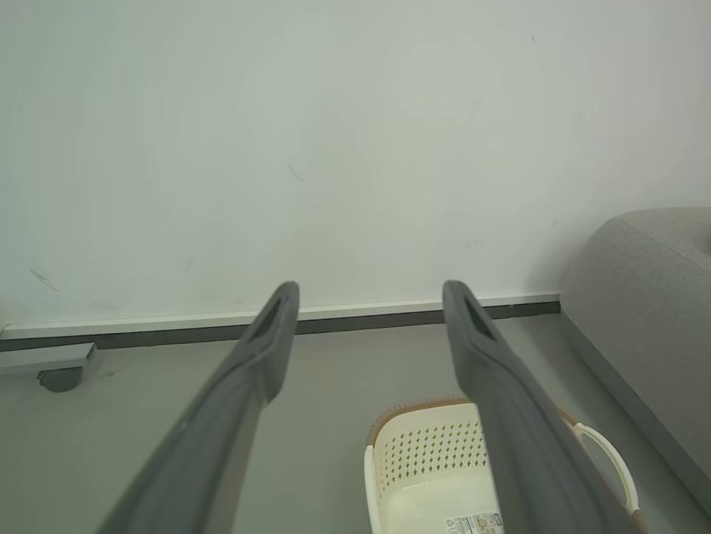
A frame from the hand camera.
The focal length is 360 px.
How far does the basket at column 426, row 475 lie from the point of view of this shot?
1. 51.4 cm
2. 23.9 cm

1

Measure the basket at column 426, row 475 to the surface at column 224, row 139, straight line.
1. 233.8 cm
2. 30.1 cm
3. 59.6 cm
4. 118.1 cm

3

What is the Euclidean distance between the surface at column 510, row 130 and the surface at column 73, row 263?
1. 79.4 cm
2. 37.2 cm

1

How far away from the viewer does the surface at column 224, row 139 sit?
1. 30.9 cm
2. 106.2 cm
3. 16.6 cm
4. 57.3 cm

4

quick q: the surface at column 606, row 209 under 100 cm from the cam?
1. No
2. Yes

2

